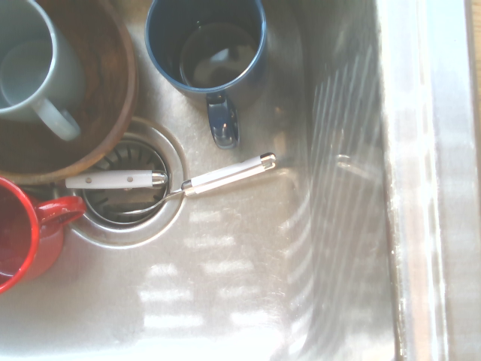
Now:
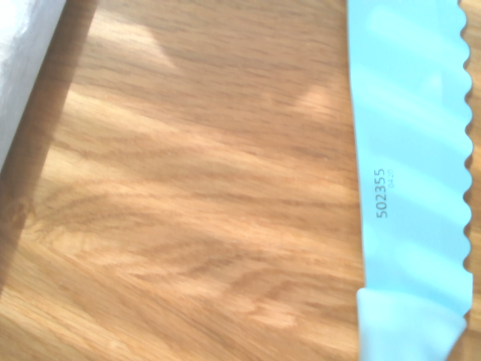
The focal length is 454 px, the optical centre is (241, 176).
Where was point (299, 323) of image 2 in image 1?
out of view
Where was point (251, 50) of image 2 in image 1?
out of view
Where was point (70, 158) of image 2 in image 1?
out of view
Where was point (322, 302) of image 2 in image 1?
out of view
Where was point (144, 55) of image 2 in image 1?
out of view
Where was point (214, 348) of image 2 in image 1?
out of view
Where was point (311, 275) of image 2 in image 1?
out of view
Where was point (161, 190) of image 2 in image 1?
out of view
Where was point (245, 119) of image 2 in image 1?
out of view
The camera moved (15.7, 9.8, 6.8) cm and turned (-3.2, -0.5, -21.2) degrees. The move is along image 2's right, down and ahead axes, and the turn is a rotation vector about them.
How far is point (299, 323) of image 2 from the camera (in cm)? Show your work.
Match in image 1: out of view, so can't triangulate
Depth ≈ 14.7 cm
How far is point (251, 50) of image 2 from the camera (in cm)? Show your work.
Match in image 1: out of view, so can't triangulate
Depth ≈ 14.7 cm
